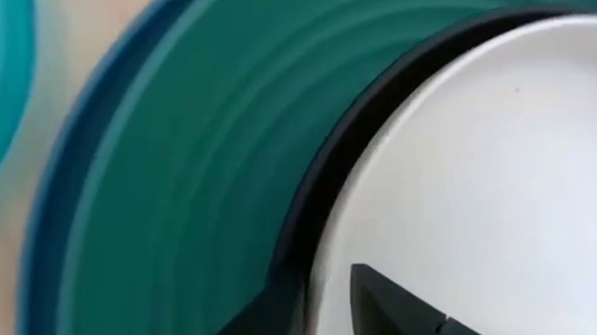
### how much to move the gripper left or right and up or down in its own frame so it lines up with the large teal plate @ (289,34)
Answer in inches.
It's 0.4 inches left and 2.4 inches up.

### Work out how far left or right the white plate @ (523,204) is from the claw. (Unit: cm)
Approximately 6.9 centimetres right.

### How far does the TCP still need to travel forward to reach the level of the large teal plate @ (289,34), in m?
0.055 metres more.

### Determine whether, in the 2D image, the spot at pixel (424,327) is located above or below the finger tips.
In the 2D image, the spot at pixel (424,327) is below the finger tips.

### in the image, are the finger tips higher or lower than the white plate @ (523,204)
The finger tips are lower in the image.

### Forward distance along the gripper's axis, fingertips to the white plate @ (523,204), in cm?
Close to 4.0 centimetres.

